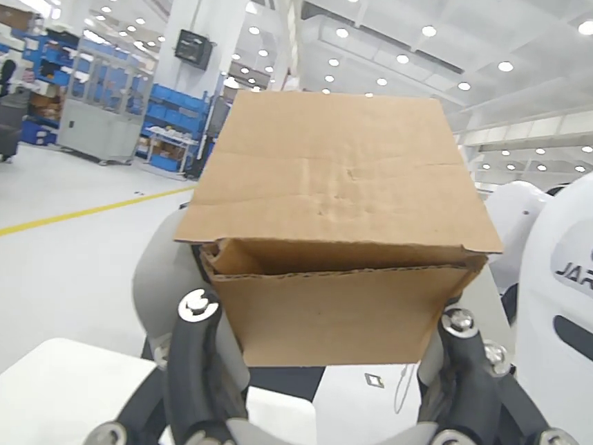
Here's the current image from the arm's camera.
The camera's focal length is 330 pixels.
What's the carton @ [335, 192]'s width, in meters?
I'd estimate 0.080 meters.

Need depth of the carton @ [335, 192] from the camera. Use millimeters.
Close to 92 millimeters.

